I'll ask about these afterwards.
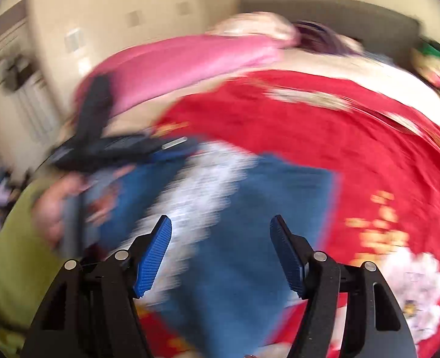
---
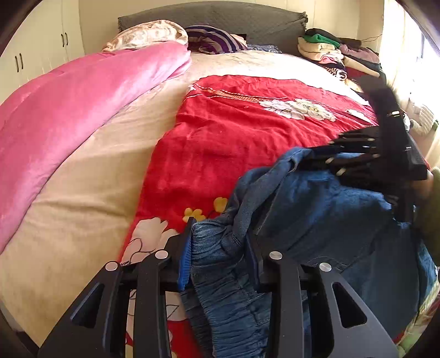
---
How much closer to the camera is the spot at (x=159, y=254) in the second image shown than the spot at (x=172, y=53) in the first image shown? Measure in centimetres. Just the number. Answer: 54.9
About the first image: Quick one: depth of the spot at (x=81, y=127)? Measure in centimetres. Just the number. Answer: 14.1
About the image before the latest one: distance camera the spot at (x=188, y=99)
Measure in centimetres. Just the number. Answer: 42.6
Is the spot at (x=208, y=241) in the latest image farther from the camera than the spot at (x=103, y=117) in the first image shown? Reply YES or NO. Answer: NO
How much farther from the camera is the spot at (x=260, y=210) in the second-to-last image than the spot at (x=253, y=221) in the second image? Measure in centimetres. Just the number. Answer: 5.0
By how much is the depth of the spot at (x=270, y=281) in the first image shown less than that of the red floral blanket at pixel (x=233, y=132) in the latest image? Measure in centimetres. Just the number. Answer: 8.5
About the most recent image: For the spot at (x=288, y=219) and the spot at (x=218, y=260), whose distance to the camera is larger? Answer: spot at (x=288, y=219)
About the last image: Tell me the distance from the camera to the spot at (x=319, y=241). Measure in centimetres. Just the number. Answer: 12.7
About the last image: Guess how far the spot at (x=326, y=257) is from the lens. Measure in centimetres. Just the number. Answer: 11.7
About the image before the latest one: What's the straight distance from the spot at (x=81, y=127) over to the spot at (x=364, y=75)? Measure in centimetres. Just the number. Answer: 102.1
